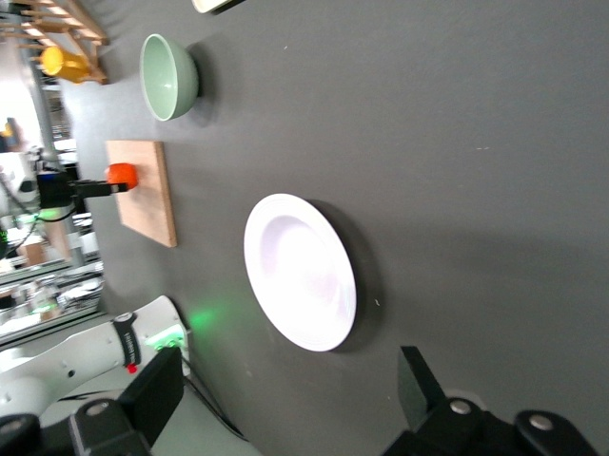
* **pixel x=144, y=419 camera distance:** 12 centimeters.
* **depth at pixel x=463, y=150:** 33 centimeters.
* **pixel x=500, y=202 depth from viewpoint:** 31 centimeters.
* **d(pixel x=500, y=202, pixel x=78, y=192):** 84 centimeters.
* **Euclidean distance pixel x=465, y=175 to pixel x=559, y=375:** 19 centimeters.
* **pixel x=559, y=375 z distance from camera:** 31 centimeters.
